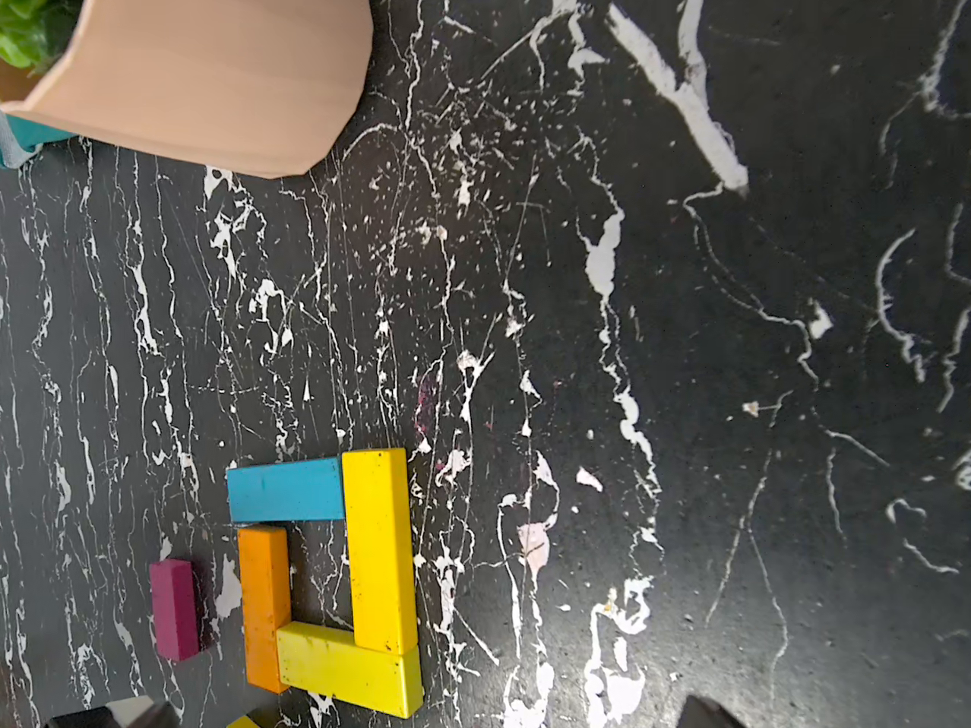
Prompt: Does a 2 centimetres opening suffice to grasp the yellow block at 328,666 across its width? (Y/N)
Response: N.

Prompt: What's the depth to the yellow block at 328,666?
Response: 26.6 centimetres.

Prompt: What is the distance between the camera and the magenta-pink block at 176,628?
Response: 34.2 centimetres.

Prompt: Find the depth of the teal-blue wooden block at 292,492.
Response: 27.4 centimetres.

